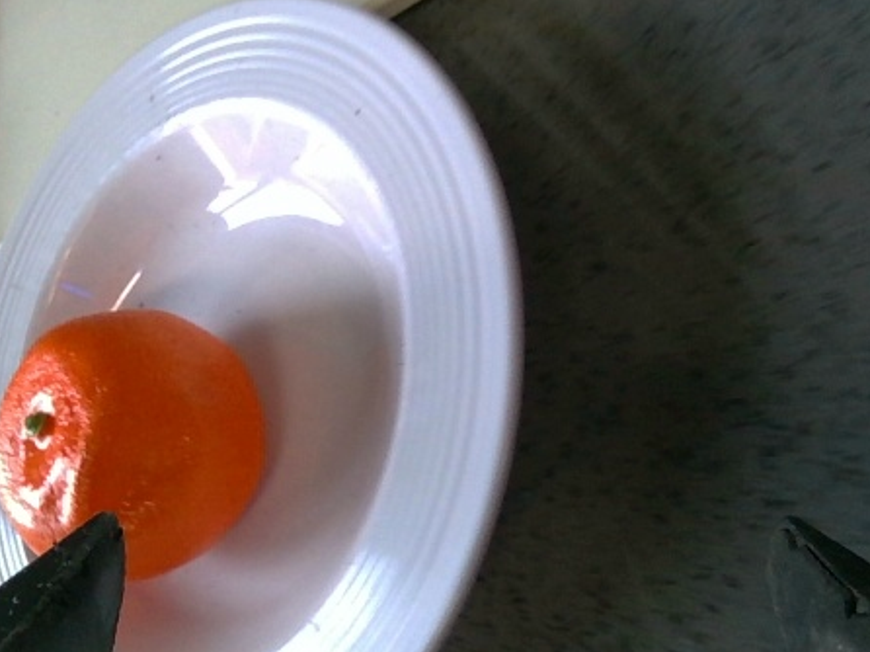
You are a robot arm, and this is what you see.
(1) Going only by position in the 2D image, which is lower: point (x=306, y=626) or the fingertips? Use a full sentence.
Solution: Point (x=306, y=626) is lower in the 2D image.
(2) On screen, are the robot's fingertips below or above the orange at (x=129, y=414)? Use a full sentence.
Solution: The robot's fingertips appear below the orange at (x=129, y=414) in the 2D image.
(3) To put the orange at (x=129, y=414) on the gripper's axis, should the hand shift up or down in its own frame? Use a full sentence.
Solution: In the end effector's frame, pointing straight at the orange at (x=129, y=414) requires the gripper to move down.
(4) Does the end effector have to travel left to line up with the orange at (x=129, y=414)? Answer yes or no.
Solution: yes
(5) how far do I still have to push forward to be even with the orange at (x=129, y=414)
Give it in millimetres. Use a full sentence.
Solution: Measured along the approach axis, the fingertips are short of the orange at (x=129, y=414) by 78 millimetres.
